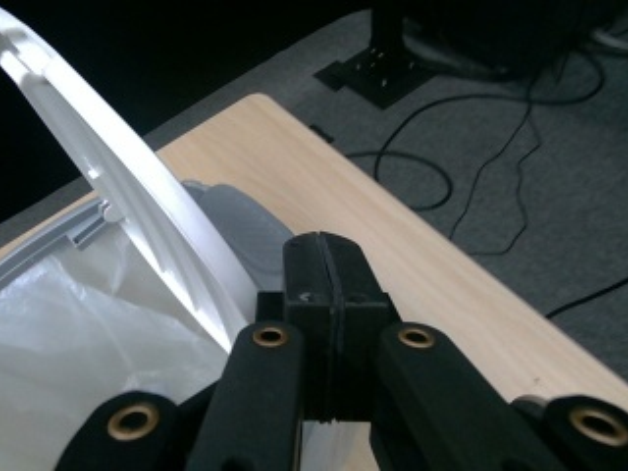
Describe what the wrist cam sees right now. A black two-finger gripper points at a light wood tabletop, with a lined bin and its raised white lid on the left. Past the table edge there's grey carpet with loose black cables and a black metal base plate.
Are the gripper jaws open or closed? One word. Closed
How far is the surface at (336, 344) from where the picture was taken? No need to be exact. Reply in plain English. Estimated at 8 cm.
So how far away from us is the thin translucent liner at (55, 344) in this picture? No need to be exact. Reply in plain English. Close to 24 cm.
